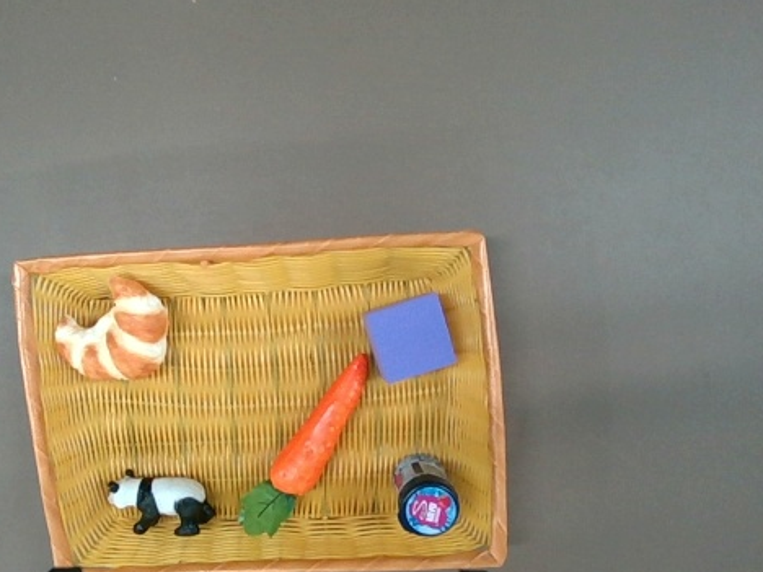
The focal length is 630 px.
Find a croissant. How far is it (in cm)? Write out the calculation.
Position in the image: (126, 344)
Opposite edges: (79, 371), (161, 301)
Size in pixels = √((161 − 79)² + (371 − 301)²) = 108 px
Real size ≈ 9.6 cm
Distance from the camera = focal length × real size ÷ size in pixels = 630 × 9.6 ÷ 108 = 56.0 cm
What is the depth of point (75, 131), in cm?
57.9
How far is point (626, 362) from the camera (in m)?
0.580
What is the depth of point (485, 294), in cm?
51.3
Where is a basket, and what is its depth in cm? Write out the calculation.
Position in the image: (266, 316)
Opposite edges: (31, 427), (501, 396)
Size in pixels = √((501 − 31)² + (427 − 396)²) = 471 px
Real size ≈ 40.0 cm
Distance from the camera = focal length × real size ÷ size in pixels = 630 × 40.0 ÷ 471 = 53.5 cm
